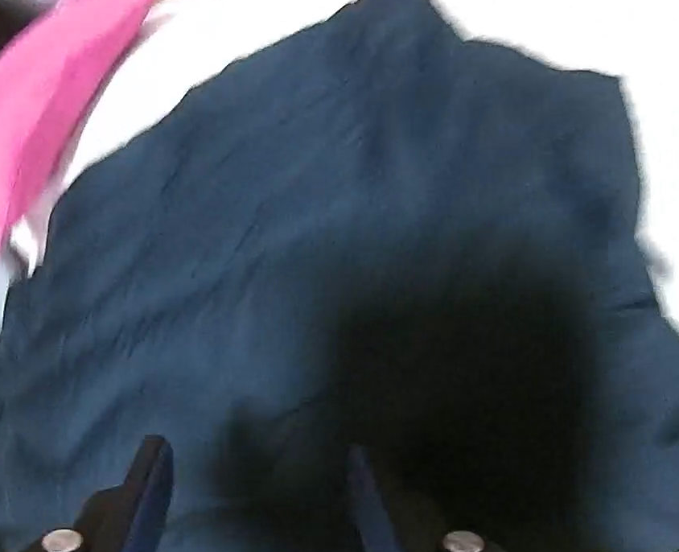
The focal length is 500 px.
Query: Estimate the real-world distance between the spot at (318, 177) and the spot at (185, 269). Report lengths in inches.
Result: Approx. 2.9 inches
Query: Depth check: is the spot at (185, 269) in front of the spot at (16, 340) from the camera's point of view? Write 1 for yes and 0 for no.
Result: 1
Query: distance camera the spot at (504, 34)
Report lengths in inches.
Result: Approx. 10.0 inches
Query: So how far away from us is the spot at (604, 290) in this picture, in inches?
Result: Approx. 4.9 inches
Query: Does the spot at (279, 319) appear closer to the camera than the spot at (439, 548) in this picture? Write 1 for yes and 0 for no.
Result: 0
